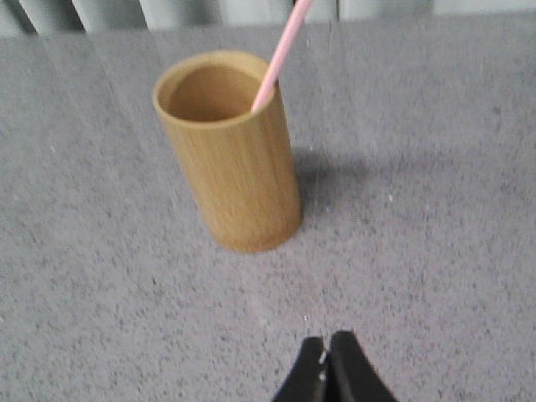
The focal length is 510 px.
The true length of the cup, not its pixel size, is 14.6 cm.
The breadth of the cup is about 7.3 cm.
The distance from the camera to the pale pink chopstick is 29.1 cm.
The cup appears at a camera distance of 31.1 cm.
